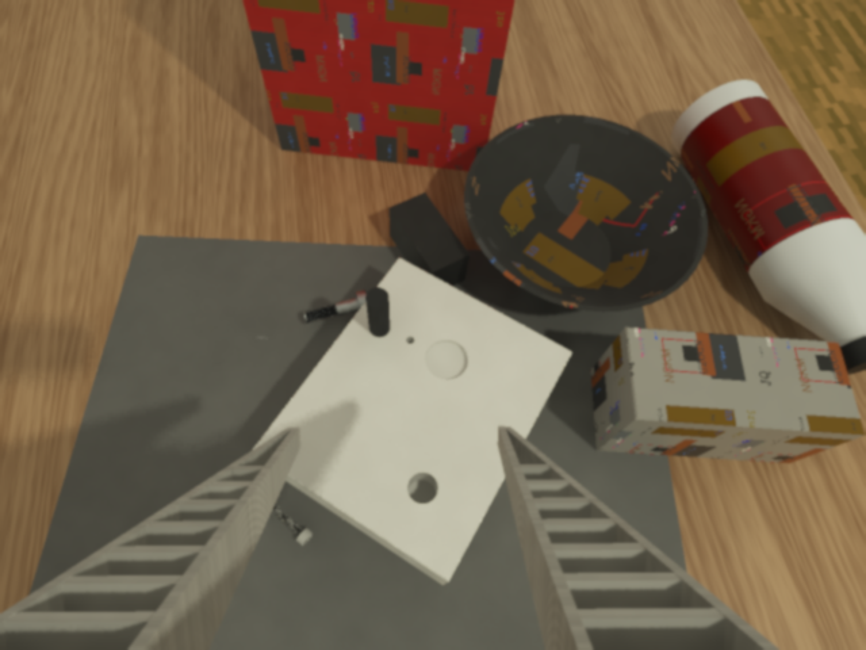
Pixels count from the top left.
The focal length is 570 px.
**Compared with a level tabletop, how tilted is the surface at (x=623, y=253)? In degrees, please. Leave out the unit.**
47

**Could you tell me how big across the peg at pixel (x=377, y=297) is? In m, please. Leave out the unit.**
0.01

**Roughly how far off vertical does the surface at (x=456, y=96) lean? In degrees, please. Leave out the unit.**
0

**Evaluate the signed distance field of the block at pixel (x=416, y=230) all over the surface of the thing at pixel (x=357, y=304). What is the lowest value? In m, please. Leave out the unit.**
0.03

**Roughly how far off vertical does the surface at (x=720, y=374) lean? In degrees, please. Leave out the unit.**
90

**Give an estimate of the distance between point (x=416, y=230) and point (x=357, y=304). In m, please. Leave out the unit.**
0.06

